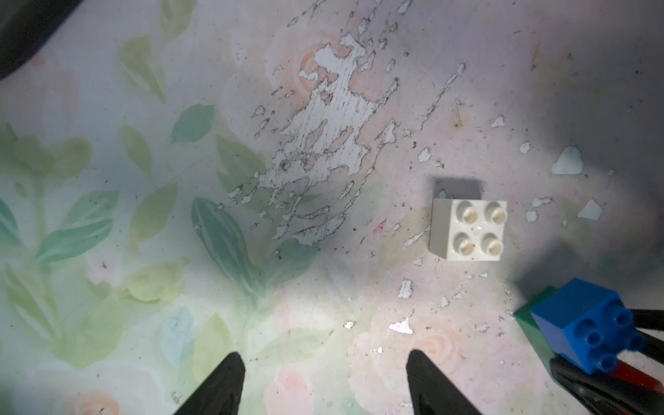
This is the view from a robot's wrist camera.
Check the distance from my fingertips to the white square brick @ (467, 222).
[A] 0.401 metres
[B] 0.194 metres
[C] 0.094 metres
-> [C] 0.094 metres
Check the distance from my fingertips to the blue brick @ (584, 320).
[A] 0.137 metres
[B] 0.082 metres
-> [A] 0.137 metres
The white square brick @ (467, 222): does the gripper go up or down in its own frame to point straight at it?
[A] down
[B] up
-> [B] up
